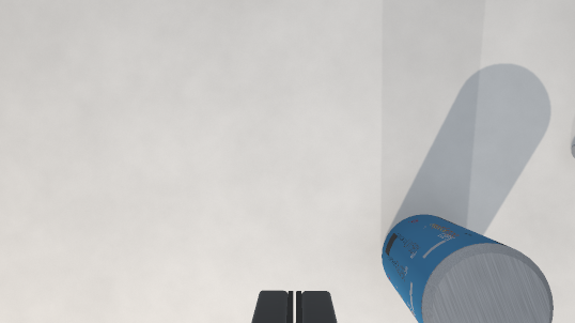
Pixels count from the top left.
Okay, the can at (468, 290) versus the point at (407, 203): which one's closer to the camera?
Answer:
It looks like the can at (468, 290) is nearer.
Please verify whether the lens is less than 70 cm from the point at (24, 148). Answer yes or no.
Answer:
Yes.
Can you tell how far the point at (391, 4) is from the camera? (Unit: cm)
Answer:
It's 32.3 cm away.
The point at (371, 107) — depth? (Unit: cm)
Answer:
Somewhere near 32.3 cm.
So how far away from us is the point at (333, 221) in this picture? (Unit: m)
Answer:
Somewhere near 0.325 m.
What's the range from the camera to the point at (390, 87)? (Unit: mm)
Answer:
It's about 323 mm away.
